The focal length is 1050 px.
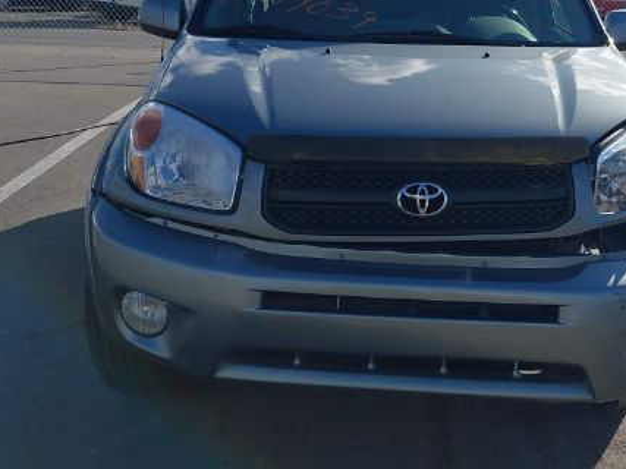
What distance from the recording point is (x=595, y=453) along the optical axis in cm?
359

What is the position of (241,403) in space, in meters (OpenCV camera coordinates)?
(-0.26, 0.61, 3.94)

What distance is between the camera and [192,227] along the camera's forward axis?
3.22 metres

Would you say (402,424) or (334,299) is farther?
(402,424)

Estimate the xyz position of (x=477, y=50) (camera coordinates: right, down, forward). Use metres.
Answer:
(0.63, -0.71, 3.99)

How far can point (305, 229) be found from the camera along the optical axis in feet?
10.3

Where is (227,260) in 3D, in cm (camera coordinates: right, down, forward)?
(-24, 7, 305)

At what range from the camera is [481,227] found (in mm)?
3142

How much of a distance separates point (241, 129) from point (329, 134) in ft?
0.91

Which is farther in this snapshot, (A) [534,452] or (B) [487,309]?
(A) [534,452]

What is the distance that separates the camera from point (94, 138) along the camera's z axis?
8751mm

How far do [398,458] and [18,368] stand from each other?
5.16 feet

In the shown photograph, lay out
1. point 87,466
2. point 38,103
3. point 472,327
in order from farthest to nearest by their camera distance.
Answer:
point 38,103
point 87,466
point 472,327

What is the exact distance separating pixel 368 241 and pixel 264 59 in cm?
99

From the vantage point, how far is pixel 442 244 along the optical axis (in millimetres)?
3141

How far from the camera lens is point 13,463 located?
353cm

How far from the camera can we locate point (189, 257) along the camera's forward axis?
10.1 feet

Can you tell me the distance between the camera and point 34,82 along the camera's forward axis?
12.2 m

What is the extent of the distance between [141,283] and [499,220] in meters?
1.07

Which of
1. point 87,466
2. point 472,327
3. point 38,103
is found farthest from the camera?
point 38,103

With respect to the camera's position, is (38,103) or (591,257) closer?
(591,257)

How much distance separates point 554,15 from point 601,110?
48.4 inches

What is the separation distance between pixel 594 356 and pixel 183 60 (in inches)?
71.9
